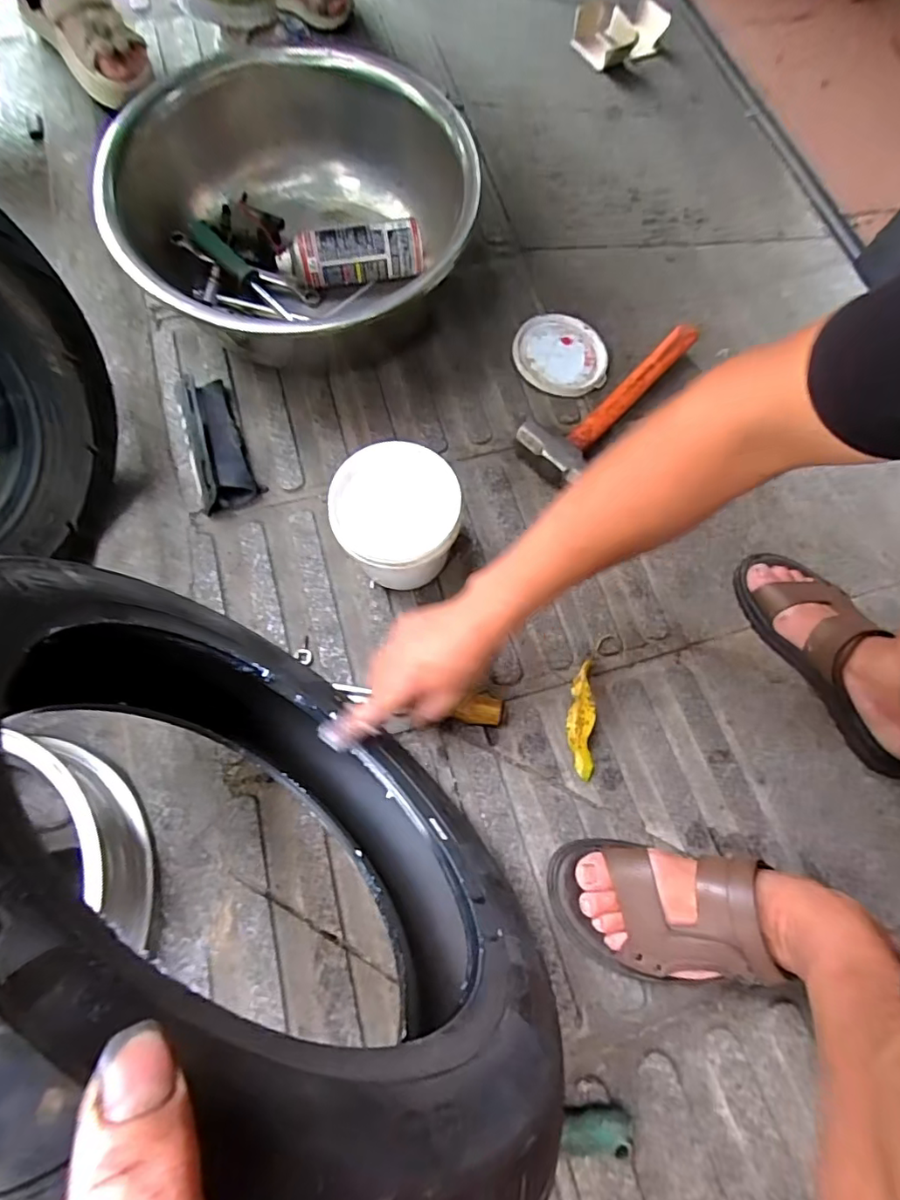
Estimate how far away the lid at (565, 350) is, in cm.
72.1
